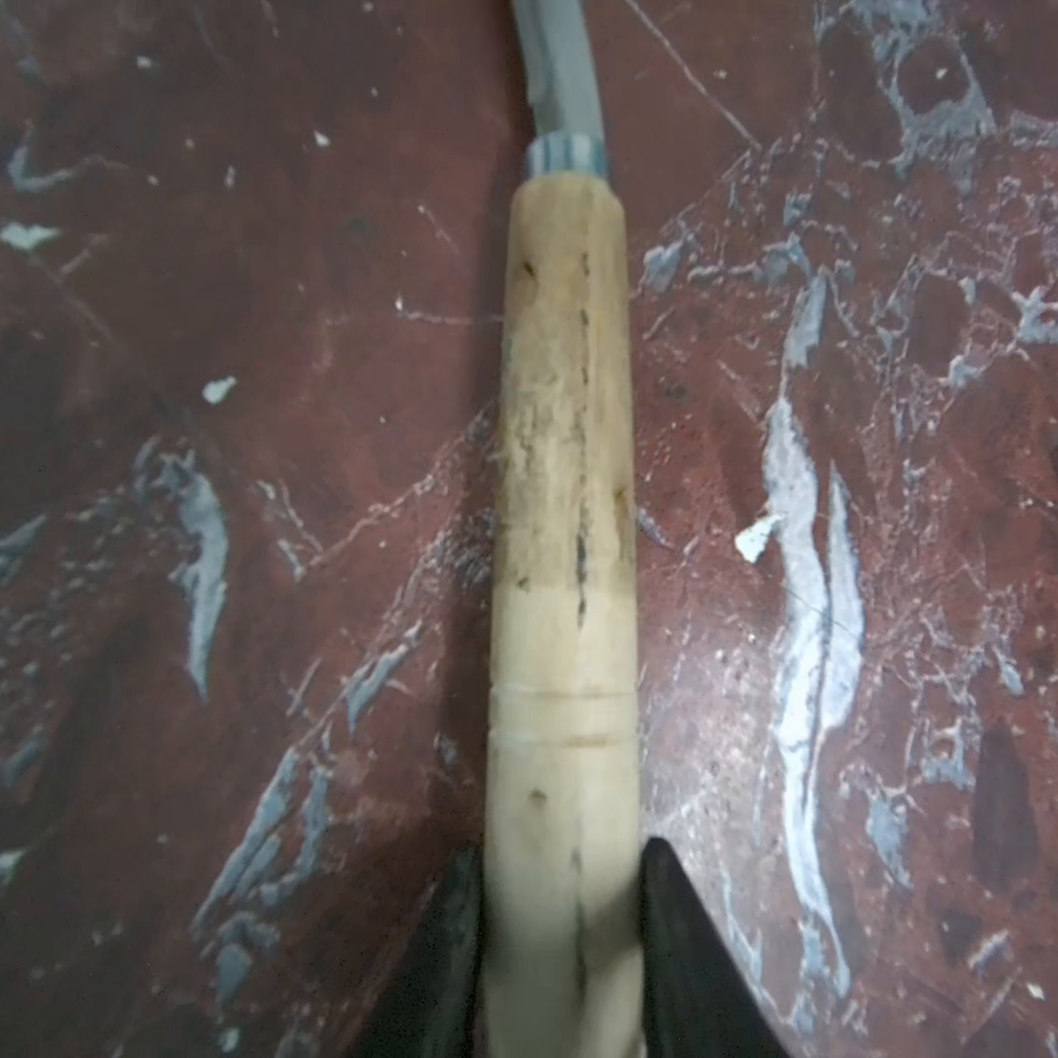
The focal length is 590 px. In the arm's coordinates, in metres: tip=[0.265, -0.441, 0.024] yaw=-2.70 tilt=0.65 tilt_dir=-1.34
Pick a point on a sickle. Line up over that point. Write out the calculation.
Sickle: pixel (562, 513)
Where the gripper would land: (559, 863)
Error right in the picture ~ -0.001 m
Error up in the picture ~ 0.051 m
Picture right, in the arm's axes = (cos(yaw), sin(yaw)) = (cos(-2.70), sin(-2.70)) = (-0.904, -0.427)
Picture up, in the arm's axes = (-sin(yaw), cos(yaw)) = (0.427, -0.904)
Move = error right * picture right + error up * picture up = -0.001 * (-0.904, -0.427) + 0.051 * (0.427, -0.904) = (0.023, -0.046) m
Target = tip + move = (0.265, -0.441) + (0.023, -0.046) = (0.288, -0.487) m
Distance to move = sqrt(0.023**2 + (-0.046)**2) = 0.051 m
Lined up already (within 0.02 m)? 0.051 >= 0.02, so no
